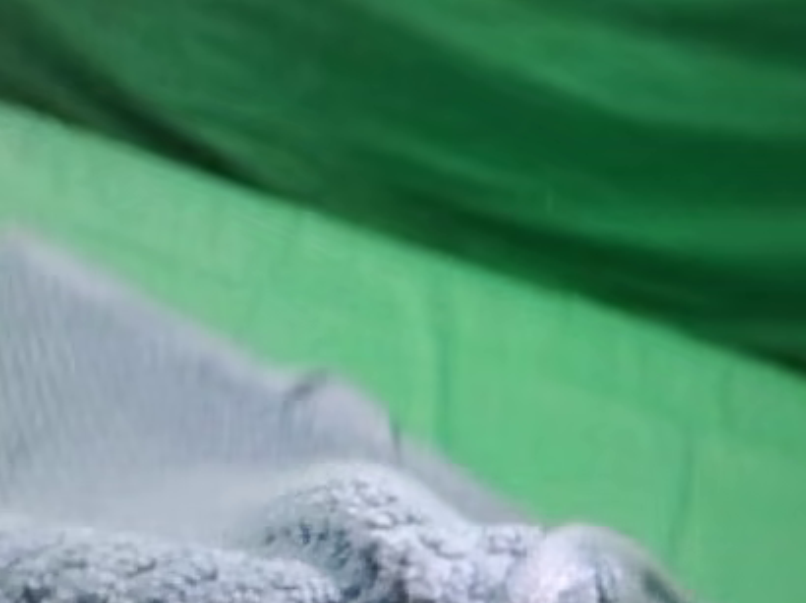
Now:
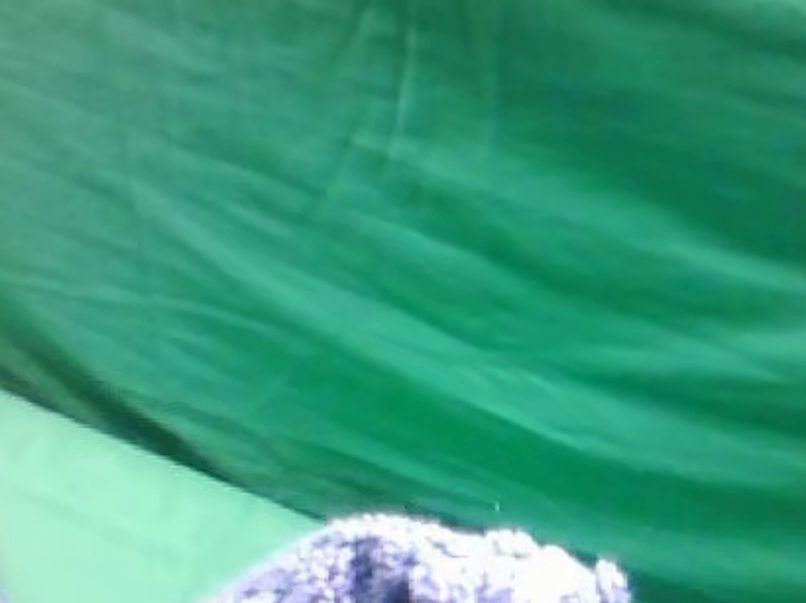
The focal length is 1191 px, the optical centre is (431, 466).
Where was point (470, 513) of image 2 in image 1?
[522, 211]
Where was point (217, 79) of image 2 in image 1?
out of view
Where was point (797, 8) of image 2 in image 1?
out of view
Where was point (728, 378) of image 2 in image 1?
[798, 30]
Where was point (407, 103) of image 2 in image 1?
out of view
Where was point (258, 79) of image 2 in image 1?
out of view
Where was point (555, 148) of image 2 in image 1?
out of view
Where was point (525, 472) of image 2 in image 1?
[579, 160]
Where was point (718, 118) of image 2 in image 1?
out of view
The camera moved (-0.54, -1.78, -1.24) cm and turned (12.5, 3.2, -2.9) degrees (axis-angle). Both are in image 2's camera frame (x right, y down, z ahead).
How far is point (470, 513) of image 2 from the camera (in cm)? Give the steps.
Match in image 1: (522, 211)
Lens distortion: small
Corrected for the turn = (522, 211) rotated by (-12.5, -3.2, 2.9) degrees = (460, 478)
Disparity in y = 478 - 513 = -35 px
Pixels from centre = 478 - 466 = 12 px
Depth = (focal length * move down - pixels from centre * move ahead) / disparity = (1191 * (-1.78) - 12 * (-1.24)) / (-35) = (-2119.98 - (-14.88)) / (-35) = -2105.1 / (-35) = 60.1 cm
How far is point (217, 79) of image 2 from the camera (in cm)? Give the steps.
Match in image 1: out of view, so can't triangulate
Estimated depth ~ 49.7 cm
